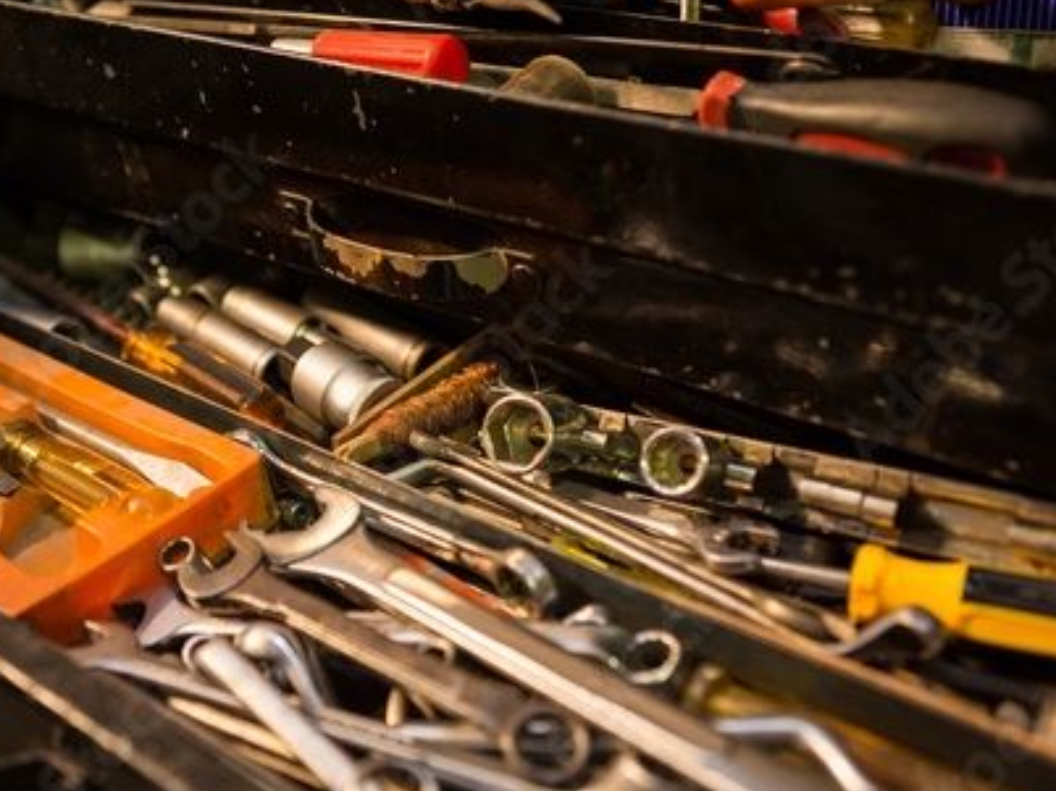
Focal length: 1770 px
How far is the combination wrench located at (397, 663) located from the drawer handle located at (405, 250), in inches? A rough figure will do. 7 inches
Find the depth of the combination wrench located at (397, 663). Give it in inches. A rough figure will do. 19 inches
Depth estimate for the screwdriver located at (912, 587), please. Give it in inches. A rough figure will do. 20 inches
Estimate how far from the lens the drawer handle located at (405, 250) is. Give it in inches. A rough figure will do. 24 inches
